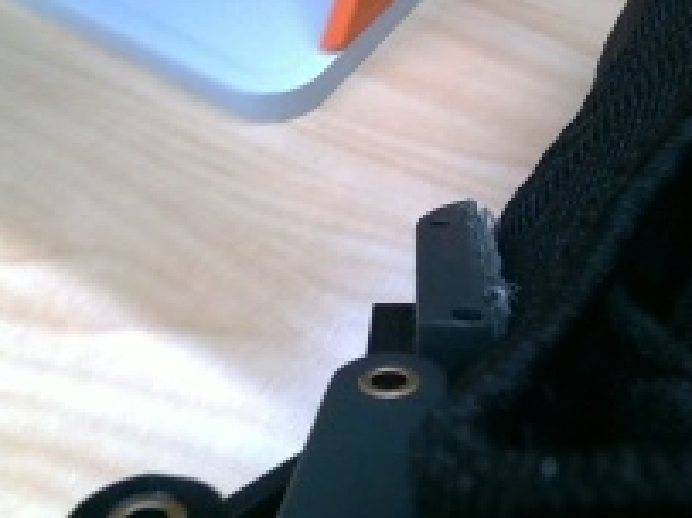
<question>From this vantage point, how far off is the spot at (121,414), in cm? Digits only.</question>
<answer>18.7</answer>
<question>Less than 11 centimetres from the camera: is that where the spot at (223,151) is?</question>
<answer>no</answer>
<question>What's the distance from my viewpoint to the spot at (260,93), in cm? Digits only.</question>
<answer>22.9</answer>
